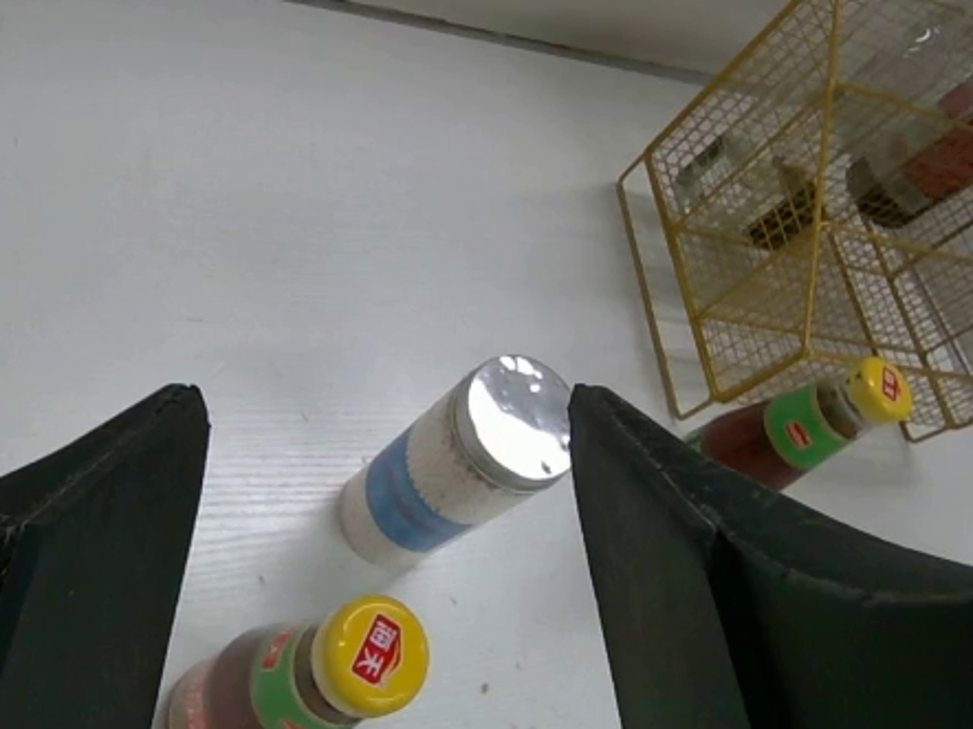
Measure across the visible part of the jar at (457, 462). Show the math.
True span ~ 5.3 cm
Endpoints: (425, 413), (493, 516)
Span in the image = sqrt((493 - 425)**2 + (516 - 413)**2) = 123 px
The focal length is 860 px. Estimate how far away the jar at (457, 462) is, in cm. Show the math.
Distance = focal length * true span / span in the image = 860 * 5.3 / 123 = 37.1 cm
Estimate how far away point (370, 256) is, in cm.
55.5
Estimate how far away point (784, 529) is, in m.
0.082
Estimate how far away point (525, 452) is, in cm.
34.9
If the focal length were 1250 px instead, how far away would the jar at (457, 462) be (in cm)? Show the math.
Distance = focal length * true span / span in the image = 1250 * 5.3 / 123 = 53.9 cm
